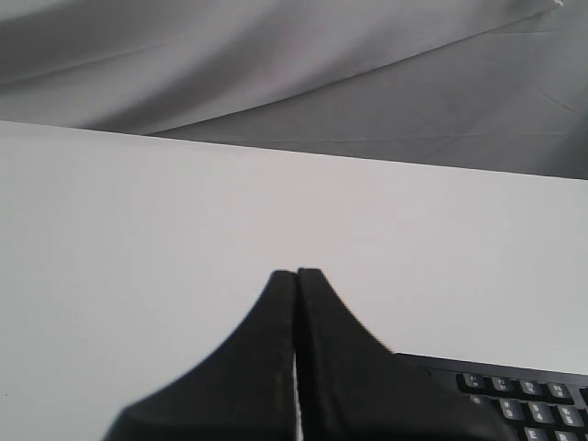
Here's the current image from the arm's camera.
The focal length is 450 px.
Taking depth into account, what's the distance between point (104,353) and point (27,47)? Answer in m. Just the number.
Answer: 0.887
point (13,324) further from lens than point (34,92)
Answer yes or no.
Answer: No
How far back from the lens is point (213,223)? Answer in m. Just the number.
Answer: 0.482
